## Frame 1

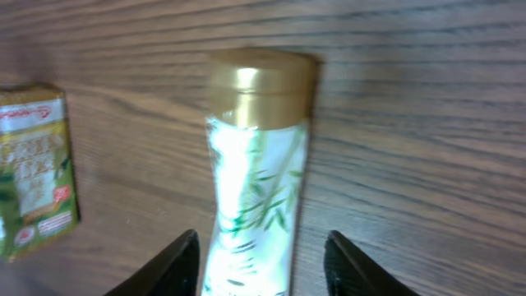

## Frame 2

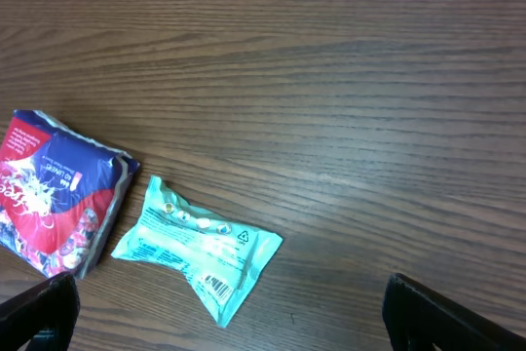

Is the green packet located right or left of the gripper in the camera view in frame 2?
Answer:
Left.
